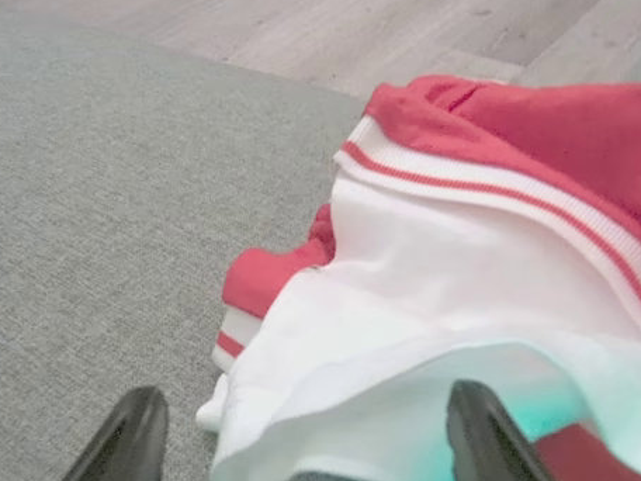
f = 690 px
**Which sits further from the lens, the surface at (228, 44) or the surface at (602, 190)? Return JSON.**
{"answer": "surface at (228, 44)"}

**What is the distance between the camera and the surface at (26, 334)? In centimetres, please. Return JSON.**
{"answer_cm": 18.3}

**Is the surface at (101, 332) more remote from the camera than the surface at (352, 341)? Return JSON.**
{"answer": true}

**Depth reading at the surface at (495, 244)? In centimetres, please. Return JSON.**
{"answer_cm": 17.1}

